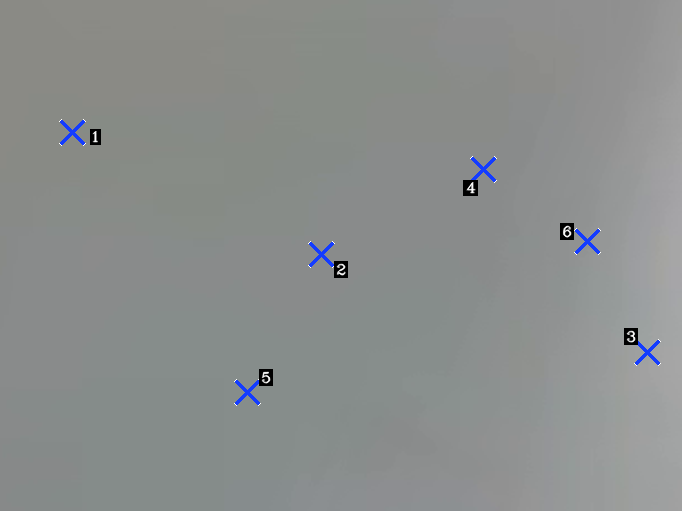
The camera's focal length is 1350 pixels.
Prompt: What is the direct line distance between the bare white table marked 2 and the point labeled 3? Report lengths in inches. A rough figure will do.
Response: 5

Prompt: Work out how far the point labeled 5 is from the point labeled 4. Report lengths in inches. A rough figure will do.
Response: 5

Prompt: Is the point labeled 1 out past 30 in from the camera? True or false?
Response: False.

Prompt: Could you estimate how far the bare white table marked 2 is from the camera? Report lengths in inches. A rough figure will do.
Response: 19

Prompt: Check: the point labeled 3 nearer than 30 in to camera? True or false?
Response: True.

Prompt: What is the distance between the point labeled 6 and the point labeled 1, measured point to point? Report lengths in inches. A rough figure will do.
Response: 8

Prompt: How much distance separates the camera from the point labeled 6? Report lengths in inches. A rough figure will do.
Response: 19

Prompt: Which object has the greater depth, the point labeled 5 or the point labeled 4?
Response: point labeled 4

